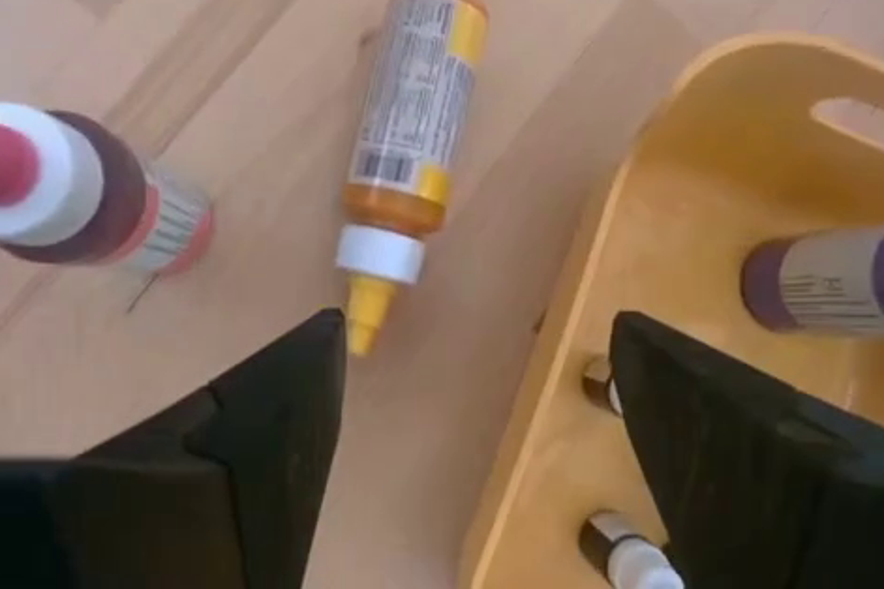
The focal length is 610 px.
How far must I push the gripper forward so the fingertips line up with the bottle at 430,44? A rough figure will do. 11 centimetres
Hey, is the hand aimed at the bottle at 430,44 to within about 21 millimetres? no
